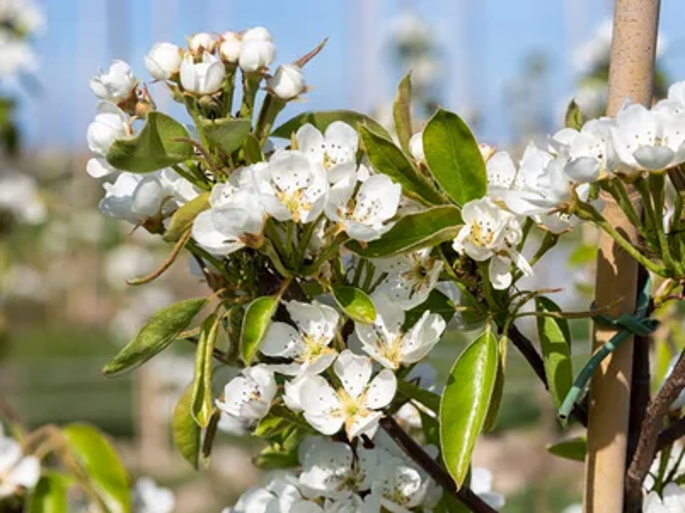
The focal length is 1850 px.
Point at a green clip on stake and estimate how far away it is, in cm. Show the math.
Position in the image: (609, 346)
Endpoints: (558, 416), (648, 280)
Apparent span = √((648 - 558)² + (416 - 280)²) = 163 px
True span ≈ 5.7 cm
Distance from the camera = focal length · true span / apparent span = 1850 · 5.7 / 163 = 64.7 cm
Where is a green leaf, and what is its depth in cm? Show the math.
Position in the image: (467, 403)
Endpoints: (452, 476), (486, 328)
Apparent span = √((486 - 452)² + (476 - 328)²) = 152 px
True span ≈ 5.1 cm
Distance from the camera = focal length · true span / apparent span = 1850 · 5.1 / 152 = 62.1 cm
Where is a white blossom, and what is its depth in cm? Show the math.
Position in the image: (348, 397)
Endpoints: (305, 415), (396, 379)
Apparent span = √((396 - 305)² + (415 - 379)²) = 98 px
True span ≈ 3.2 cm
Distance from the camera = focal length · true span / apparent span = 1850 · 3.2 / 98 = 60.4 cm
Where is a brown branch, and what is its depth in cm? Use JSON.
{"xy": [667, 401], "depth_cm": 64.1}
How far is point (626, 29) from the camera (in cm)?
66.0
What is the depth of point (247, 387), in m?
0.62
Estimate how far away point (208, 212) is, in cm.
59.7
